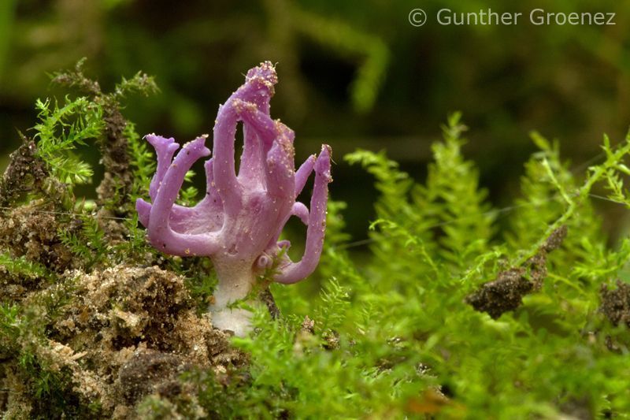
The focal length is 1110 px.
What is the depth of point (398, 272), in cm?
15.9
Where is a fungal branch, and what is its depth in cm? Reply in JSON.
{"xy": [240, 198], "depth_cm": 11.5}
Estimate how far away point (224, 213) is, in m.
0.117
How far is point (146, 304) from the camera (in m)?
0.109
